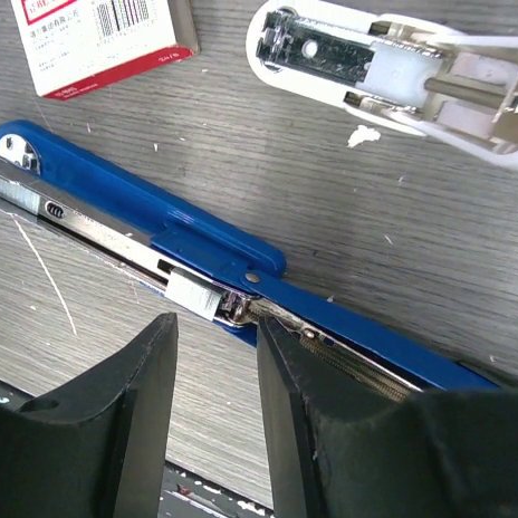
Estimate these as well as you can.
Prompt: Approach-axis distance from fingertips to the red-and-white cardboard box near [84, 45], please.
Options: 84 millimetres | 46 millimetres
Response: 84 millimetres

Prompt: So is the red-and-white cardboard box near [84, 45] left of the fingers, or right of them?
Options: right | left
Response: left

